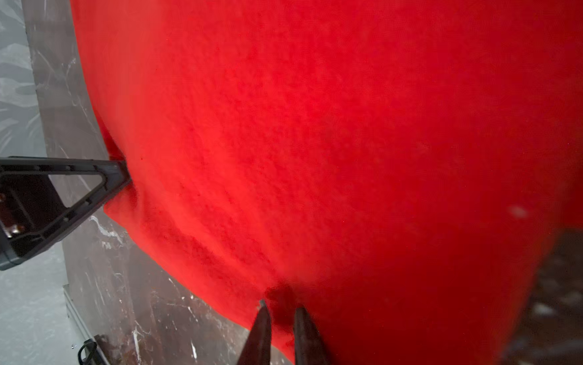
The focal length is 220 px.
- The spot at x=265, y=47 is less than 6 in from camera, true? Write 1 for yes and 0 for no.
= 1
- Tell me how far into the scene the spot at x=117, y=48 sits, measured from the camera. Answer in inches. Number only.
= 5.1
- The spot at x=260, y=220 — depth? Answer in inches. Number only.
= 3.6
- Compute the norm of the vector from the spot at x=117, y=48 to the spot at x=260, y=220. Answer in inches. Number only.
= 5.2
